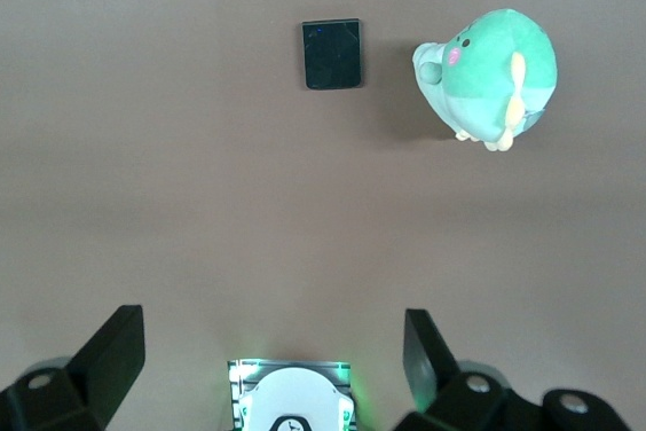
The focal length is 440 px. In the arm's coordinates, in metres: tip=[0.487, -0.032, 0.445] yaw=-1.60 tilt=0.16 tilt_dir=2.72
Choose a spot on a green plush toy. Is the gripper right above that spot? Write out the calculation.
Green plush toy: at (489, 80)
Where the gripper would land: (315, 116)
Gap right in the picture ~ 0.164 m
Gap up in the picture ~ 0.061 m
Picture right, in the arm's axes = (cos(yaw), sin(yaw)) = (cos(-1.60), sin(-1.60)) = (-0.029, -1.000)
Picture up, in the arm's axes = (-sin(yaw), cos(yaw)) = (1.000, -0.029)
Move = gap right * picture right + gap up * picture up = 0.164 * (-0.029, -1.000) + 0.061 * (1.000, -0.029) = (0.056, -0.166) m
Target = tip + move = (0.487, -0.032) + (0.056, -0.166) = (0.543, -0.198) m
Distance to move = sqrt(0.056**2 + (-0.166)**2) = 0.175 m
Lined up (within 0.02 m)? 0.175 >= 0.02, so no
